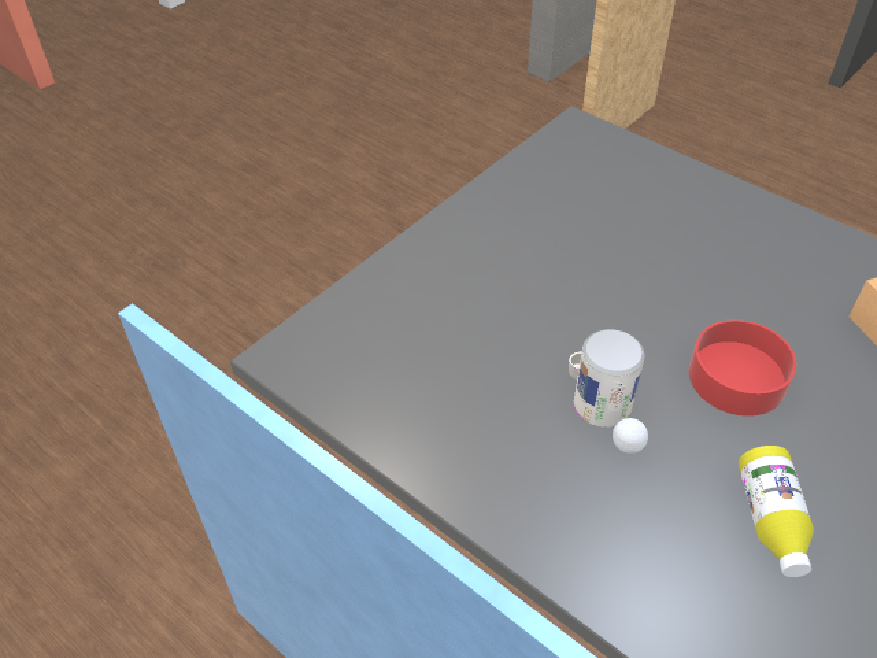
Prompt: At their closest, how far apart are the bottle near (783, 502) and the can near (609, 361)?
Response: Approx. 14.2 centimeters

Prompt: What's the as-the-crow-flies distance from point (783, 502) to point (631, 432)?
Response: Approx. 18.5 centimeters

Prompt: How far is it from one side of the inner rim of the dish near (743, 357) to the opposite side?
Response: Approx. 12.0 centimeters

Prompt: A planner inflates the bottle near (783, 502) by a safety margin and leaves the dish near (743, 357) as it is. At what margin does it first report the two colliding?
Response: Approx. 8.7 centimeters

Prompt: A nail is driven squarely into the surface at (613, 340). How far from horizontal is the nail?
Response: Approx. 90°

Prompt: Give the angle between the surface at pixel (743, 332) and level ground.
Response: Approx. 90°

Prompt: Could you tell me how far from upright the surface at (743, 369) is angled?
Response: Approx. 90°

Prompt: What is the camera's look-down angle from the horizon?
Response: Approx. 47°

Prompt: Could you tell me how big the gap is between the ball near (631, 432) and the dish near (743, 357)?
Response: Approx. 11.0 centimeters

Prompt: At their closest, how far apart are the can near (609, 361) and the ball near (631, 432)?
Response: Approx. 0.9 centimeters

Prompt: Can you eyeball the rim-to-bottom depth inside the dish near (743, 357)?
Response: Approx. 4.0 centimeters

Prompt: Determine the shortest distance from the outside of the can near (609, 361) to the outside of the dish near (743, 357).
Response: Approx. 9.0 centimeters

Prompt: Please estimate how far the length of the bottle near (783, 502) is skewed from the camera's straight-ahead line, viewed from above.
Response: Approx. 1°

